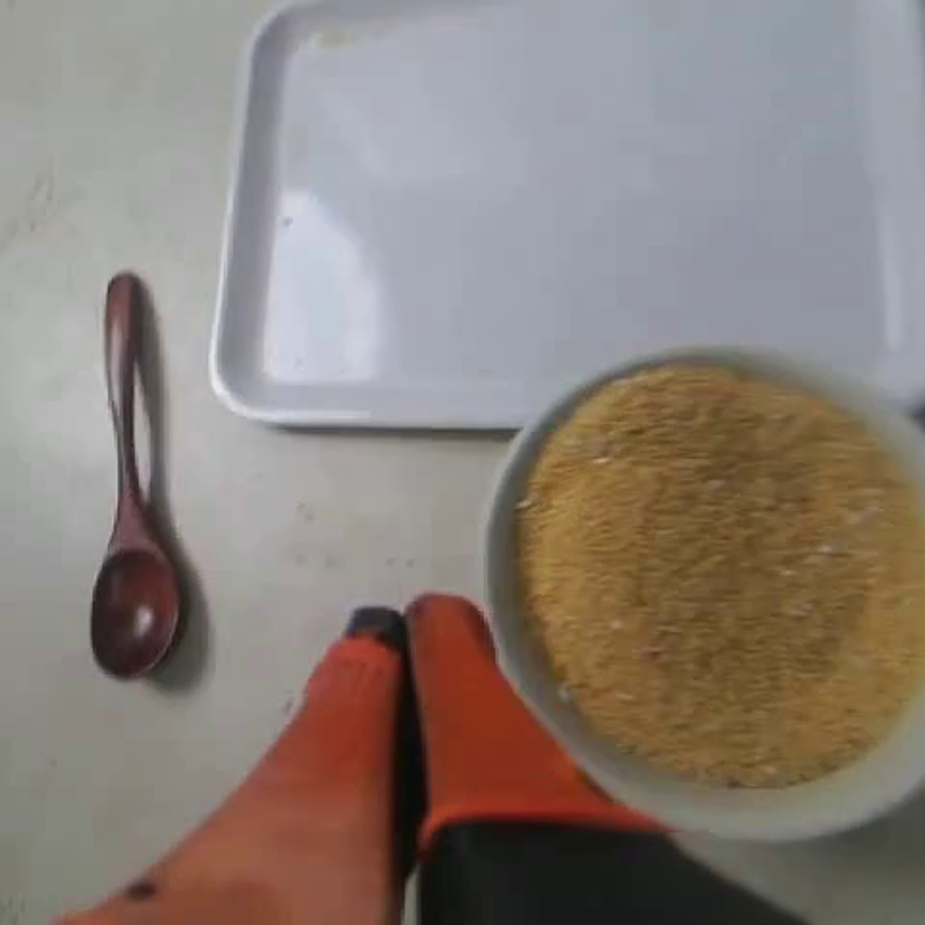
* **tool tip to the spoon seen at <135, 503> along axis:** 246mm
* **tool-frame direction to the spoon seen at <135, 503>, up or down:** down
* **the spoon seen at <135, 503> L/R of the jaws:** left
